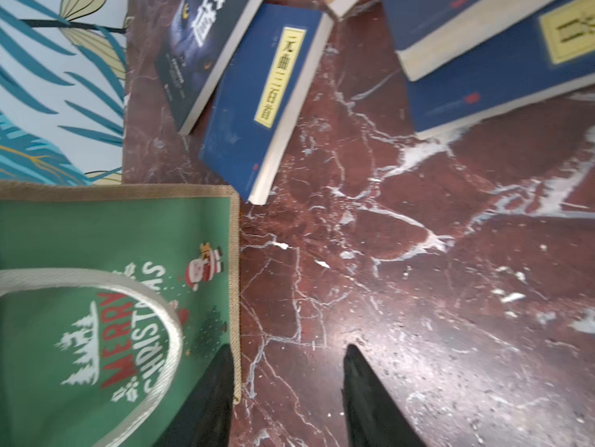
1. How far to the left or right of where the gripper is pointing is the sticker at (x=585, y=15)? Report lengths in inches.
right by 6.6 inches
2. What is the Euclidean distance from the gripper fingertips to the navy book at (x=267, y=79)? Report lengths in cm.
about 26.6 centimetres
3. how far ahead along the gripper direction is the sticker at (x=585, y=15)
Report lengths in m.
about 0.117 metres
